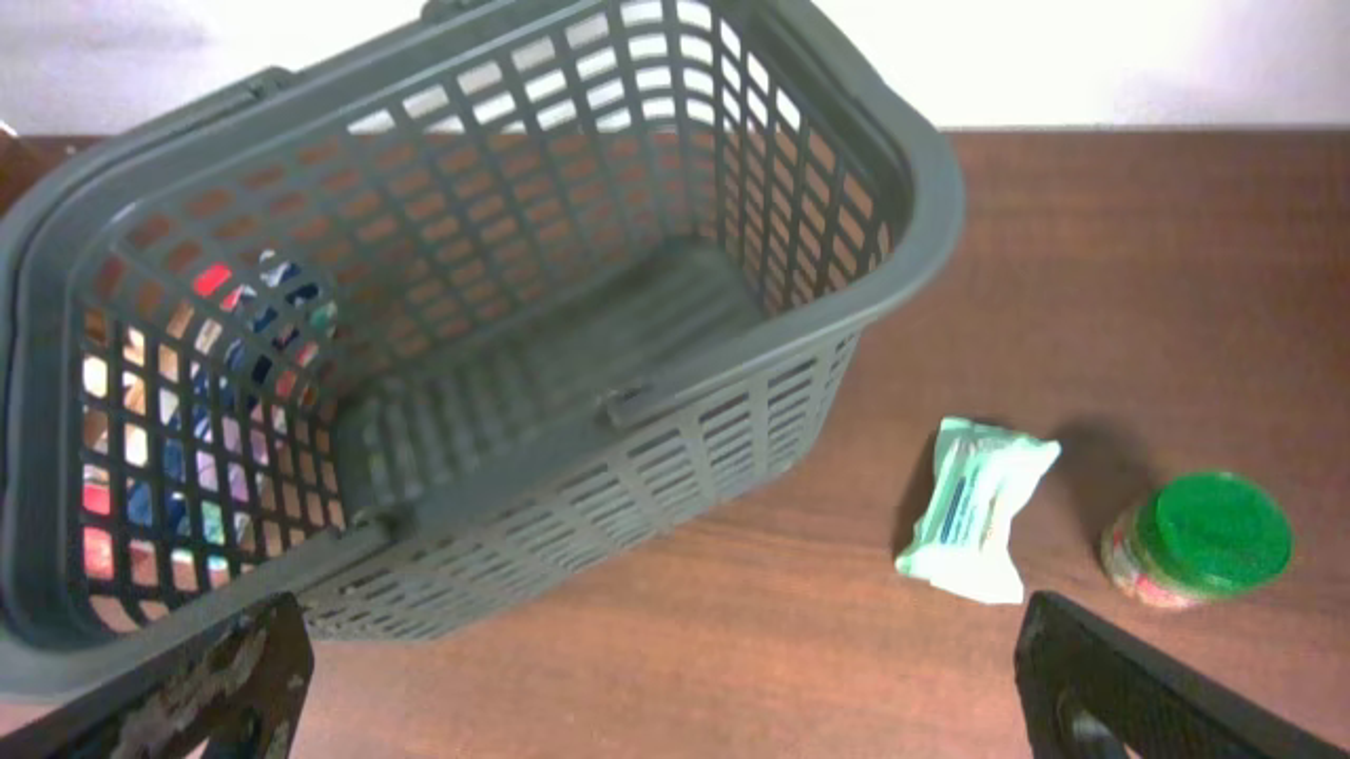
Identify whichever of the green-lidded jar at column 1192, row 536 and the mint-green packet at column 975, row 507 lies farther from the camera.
I think the mint-green packet.
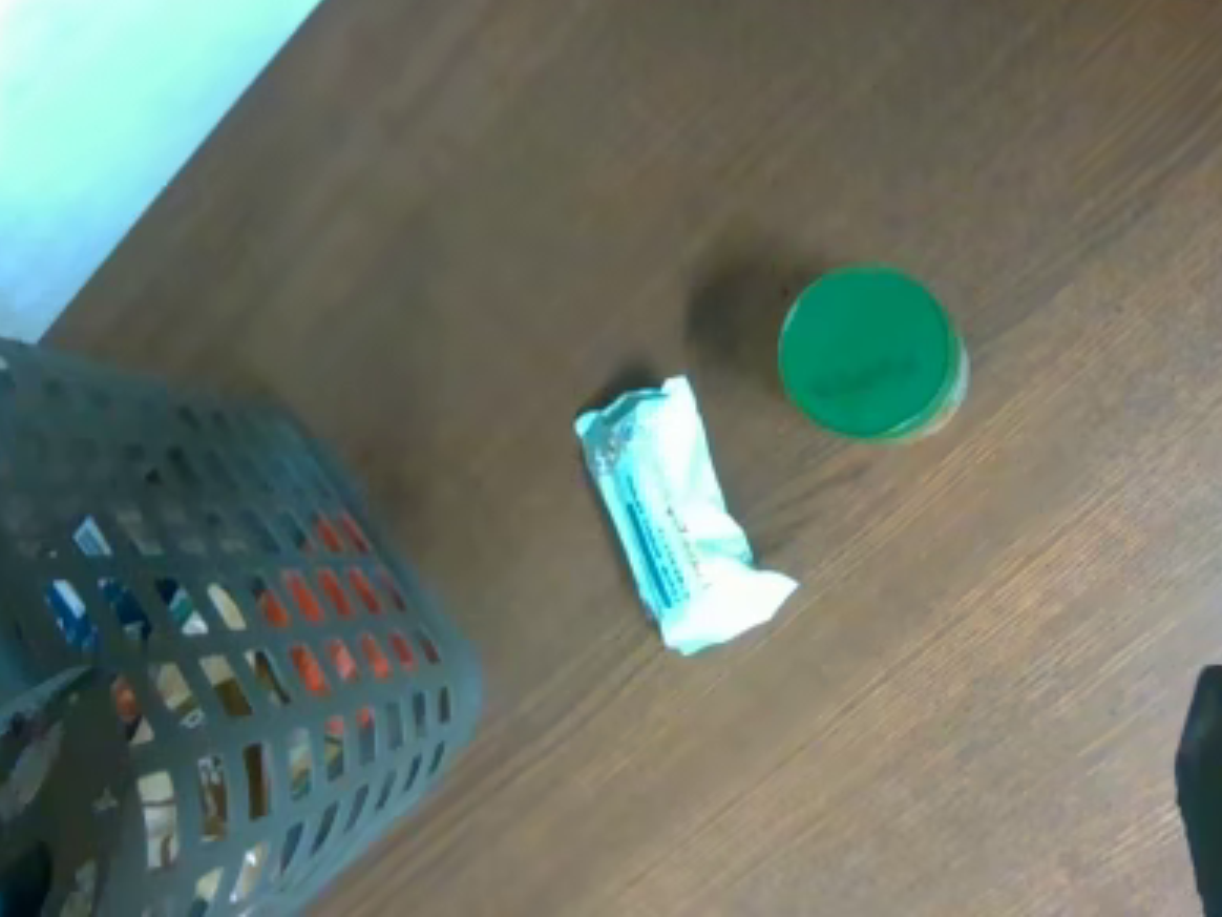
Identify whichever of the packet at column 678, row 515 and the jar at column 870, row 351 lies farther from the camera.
I think the packet.
